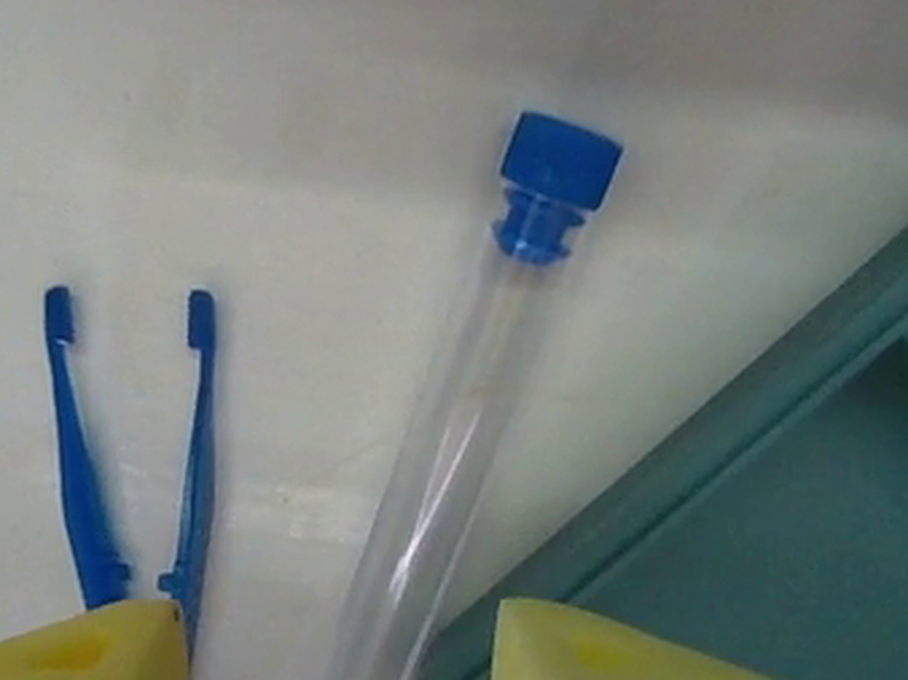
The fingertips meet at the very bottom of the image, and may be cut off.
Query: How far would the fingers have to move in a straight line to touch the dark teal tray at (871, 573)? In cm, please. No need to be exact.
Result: about 10 cm
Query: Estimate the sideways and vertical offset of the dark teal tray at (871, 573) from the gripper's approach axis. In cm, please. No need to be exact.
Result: right by 8 cm and down by 4 cm
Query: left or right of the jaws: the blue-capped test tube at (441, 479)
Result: right
